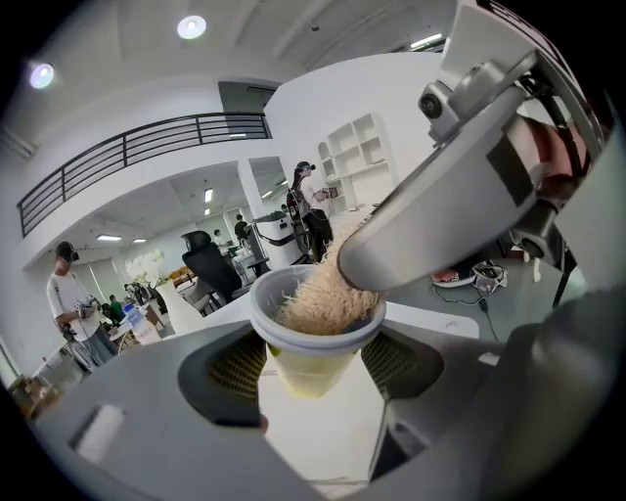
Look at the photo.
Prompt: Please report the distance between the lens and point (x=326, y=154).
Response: 1.95 meters or so.

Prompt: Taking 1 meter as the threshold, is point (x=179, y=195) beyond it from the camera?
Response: Yes

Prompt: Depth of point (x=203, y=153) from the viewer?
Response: Maybe 2.05 meters.

